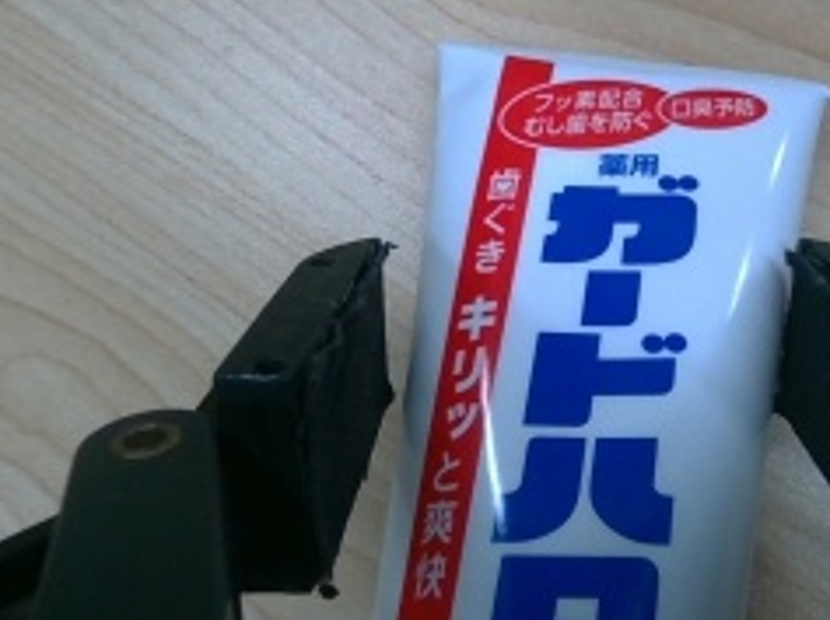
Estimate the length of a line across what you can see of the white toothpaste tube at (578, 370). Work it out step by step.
Physical size ≈ 4.0 cm
Endpoints: (415, 351), (773, 393)
Size in the image = √((773 − 415)² + (393 − 351)²) = 360 px
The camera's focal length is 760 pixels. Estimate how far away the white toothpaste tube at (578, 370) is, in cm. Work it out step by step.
Distance from the camera = focal length × physical size ÷ size in the image = 760 × 4.0 ÷ 360 = 8.4 cm
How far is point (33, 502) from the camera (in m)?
0.115
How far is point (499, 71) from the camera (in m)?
0.115
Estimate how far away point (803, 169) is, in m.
0.095
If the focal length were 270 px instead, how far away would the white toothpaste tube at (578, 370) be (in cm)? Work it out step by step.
Distance from the camera = focal length × physical size ÷ size in the image = 270 × 4.0 ÷ 360 = 3.0 cm
